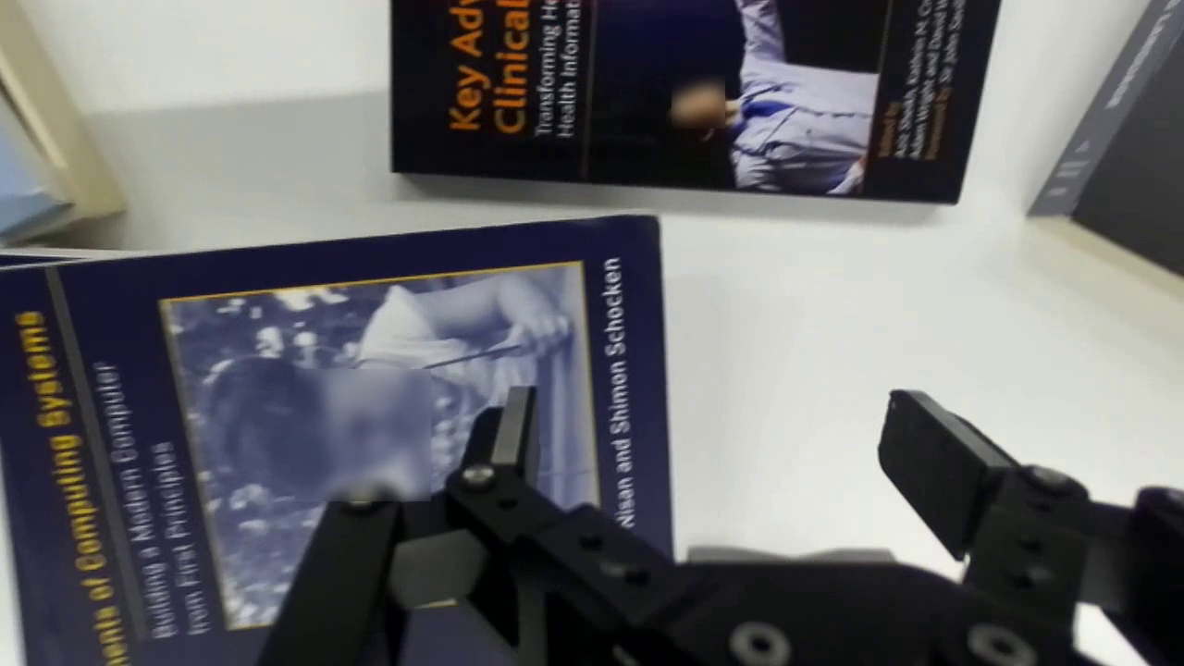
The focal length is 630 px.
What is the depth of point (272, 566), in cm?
22.9
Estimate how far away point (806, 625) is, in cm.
7.6
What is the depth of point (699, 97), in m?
0.242
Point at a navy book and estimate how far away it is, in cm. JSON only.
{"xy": [807, 98], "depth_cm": 24.4}
